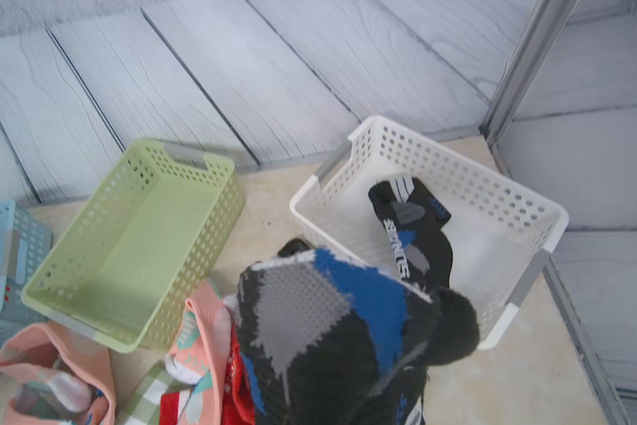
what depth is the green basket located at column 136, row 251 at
496 millimeters.
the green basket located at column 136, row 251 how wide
215 millimeters.
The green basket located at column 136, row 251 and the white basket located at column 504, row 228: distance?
585 millimeters.
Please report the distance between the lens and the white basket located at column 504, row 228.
431 millimeters.
